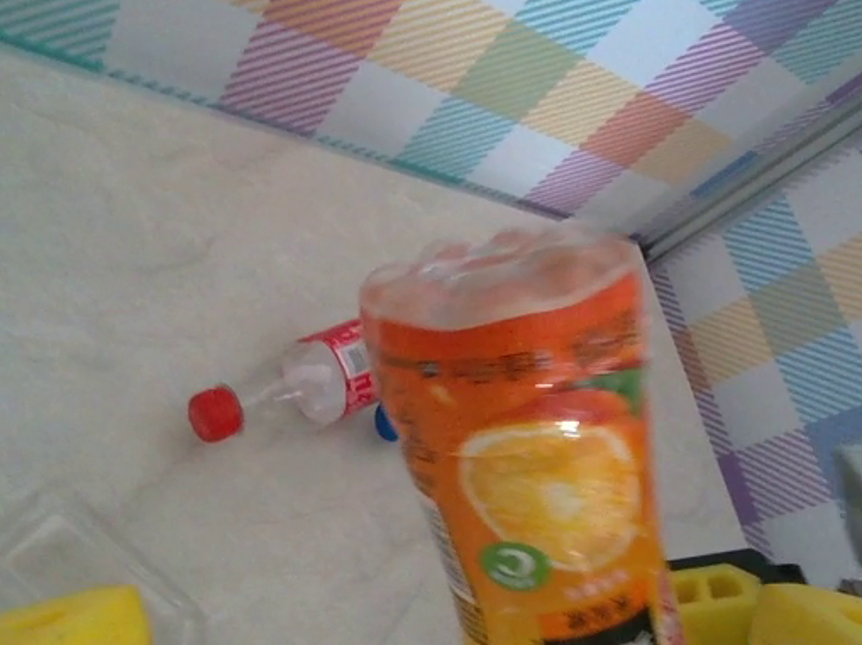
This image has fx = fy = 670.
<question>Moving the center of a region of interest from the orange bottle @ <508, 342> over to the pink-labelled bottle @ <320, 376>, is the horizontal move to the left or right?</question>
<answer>Left</answer>
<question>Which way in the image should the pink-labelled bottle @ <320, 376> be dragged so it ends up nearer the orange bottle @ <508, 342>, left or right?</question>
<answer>Right</answer>
